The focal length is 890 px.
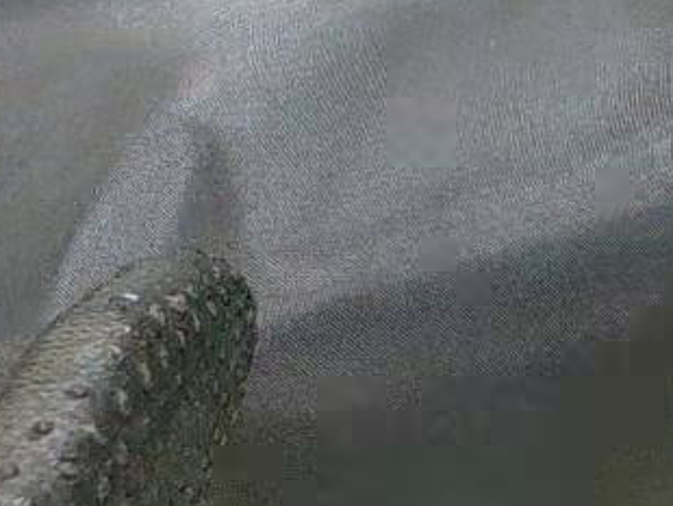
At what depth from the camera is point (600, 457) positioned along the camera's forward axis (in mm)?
176

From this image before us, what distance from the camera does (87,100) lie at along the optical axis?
0.168 metres

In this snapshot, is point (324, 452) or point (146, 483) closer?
point (146, 483)

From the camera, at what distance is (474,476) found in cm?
16.7

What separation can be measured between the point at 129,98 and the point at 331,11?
4.4 cm

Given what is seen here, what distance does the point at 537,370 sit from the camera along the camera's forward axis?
157 mm

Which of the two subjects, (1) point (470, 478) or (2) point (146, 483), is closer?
(2) point (146, 483)

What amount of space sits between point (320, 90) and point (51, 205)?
52 mm

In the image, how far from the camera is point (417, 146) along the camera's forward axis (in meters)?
0.160

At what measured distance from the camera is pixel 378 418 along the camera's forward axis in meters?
0.153

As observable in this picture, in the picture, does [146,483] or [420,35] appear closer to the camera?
[146,483]

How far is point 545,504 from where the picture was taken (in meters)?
0.179

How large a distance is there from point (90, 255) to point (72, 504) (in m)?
0.088

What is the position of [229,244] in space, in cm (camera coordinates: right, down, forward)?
(-1.8, -0.2, 15.1)

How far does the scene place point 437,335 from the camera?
0.150 metres

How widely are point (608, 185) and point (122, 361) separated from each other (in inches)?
4.14

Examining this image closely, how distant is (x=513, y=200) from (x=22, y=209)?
0.273 ft

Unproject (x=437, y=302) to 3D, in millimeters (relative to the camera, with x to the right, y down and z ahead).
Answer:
(17, 8, 148)

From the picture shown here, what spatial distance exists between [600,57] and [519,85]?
1.8cm

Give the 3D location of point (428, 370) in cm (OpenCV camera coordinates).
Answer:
(1.6, 2.0, 15.1)

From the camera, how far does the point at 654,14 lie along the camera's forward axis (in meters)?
0.173
